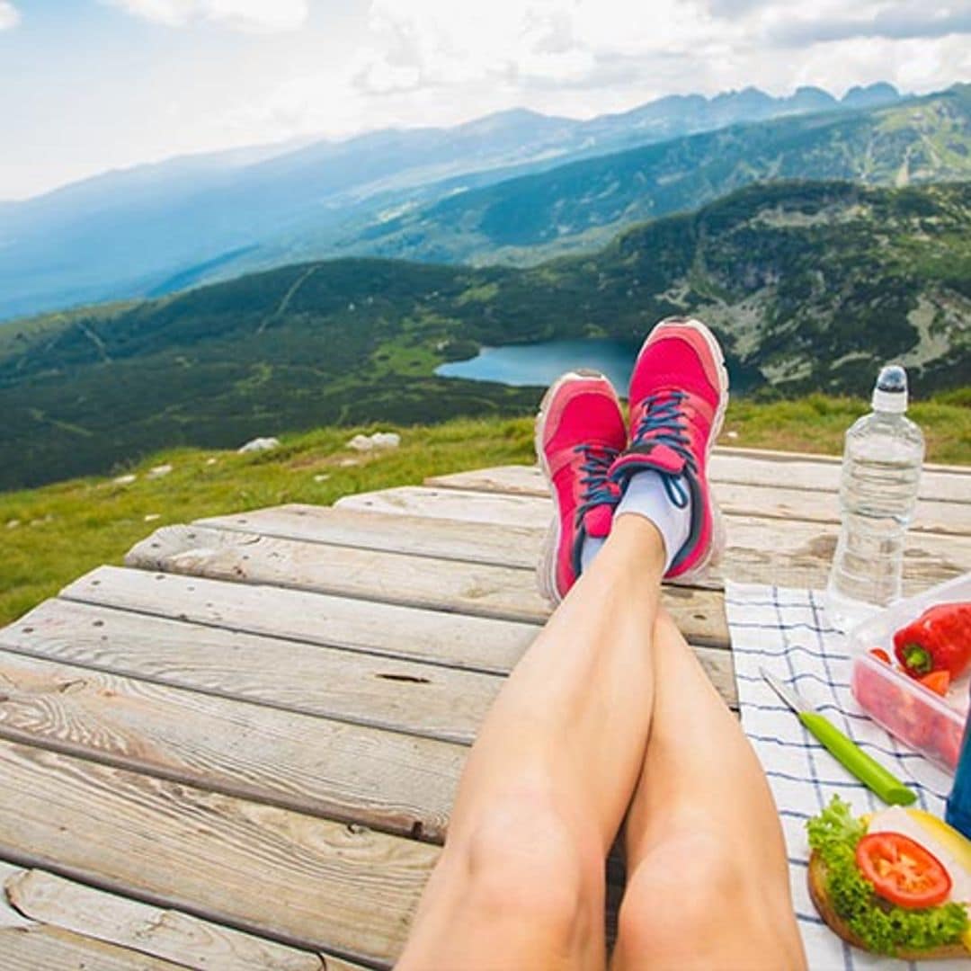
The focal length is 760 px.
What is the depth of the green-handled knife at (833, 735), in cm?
47.3
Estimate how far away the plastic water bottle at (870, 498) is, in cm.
71.3
